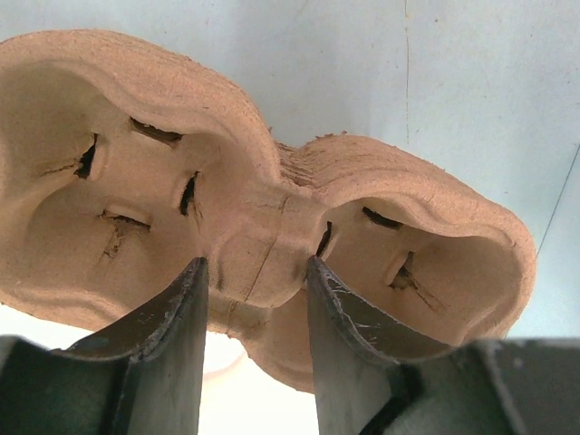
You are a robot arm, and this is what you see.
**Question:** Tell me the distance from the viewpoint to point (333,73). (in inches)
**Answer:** 8.5 inches.

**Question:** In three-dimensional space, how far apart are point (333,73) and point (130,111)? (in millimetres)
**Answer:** 133 millimetres.

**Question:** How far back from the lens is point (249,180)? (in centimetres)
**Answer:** 12.7 centimetres.

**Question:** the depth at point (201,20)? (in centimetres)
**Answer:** 18.5 centimetres.

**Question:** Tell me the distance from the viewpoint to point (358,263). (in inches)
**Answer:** 7.4 inches.

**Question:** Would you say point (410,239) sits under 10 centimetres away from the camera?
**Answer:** No.

